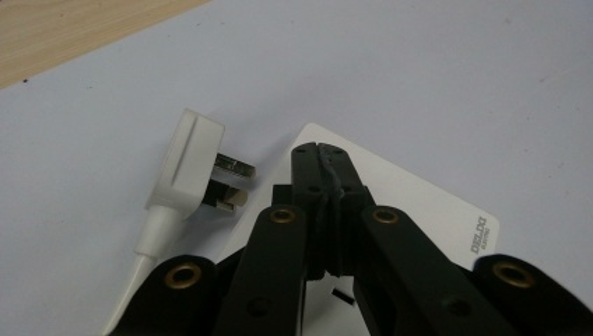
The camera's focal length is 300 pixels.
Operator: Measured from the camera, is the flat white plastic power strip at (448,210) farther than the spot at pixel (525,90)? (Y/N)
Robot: N.
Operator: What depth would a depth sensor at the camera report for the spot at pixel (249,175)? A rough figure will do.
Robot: 5 inches.
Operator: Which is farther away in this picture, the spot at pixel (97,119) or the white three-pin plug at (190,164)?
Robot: The spot at pixel (97,119).
